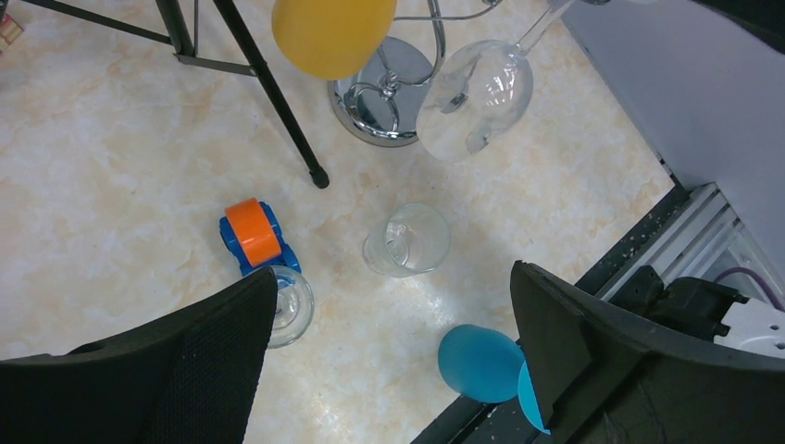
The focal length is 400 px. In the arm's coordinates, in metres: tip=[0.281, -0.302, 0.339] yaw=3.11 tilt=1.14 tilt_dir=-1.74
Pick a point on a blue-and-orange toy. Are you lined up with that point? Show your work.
Blue-and-orange toy: pixel (252, 236)
Spot straight below the gripper: (319, 306)
Error right in the image ≈ -0.072 m
Error up in the image ≈ 0.061 m
Image right, in the arm's axes = (cos(yaw), sin(yaw)) = (cos(3.11), sin(3.11)) = (-1.000, 0.032)
Image up, in the arm's axes = (-sin(yaw), cos(yaw)) = (-0.032, -1.000)
Move = error right × image right + error up × image up = -0.072 × (-1.000, 0.032) + 0.061 × (-0.032, -1.000) = (0.070, -0.063) m
New position = tip + move = (0.281, -0.302) + (0.070, -0.063) = (0.351, -0.365) m
Length of the move = √(0.070² + (-0.063)²) = 0.094 m
Lined up (within 0.02 m)? 0.094 ≥ 0.02, so no
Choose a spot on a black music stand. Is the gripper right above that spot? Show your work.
Black music stand: pixel (178, 39)
Spot straight below the gripper: (319, 306)
Error right in the image ≈ -0.160 m
Error up in the image ≈ 0.260 m
Image right, in the arm's axes = (cos(yaw), sin(yaw)) = (cos(3.11), sin(3.11)) = (-1.000, 0.032)
Image up, in the arm's axes = (-sin(yaw), cos(yaw)) = (-0.032, -1.000)
Move = error right × image right + error up × image up = -0.160 × (-1.000, 0.032) + 0.260 × (-0.032, -1.000) = (0.152, -0.265) m
New position = tip + move = (0.281, -0.302) + (0.152, -0.265) = (0.433, -0.567) m
Length of the move = √(0.152² + (-0.265)²) = 0.305 m
Lined up (within 0.02 m)? 0.305 ≥ 0.02, so no
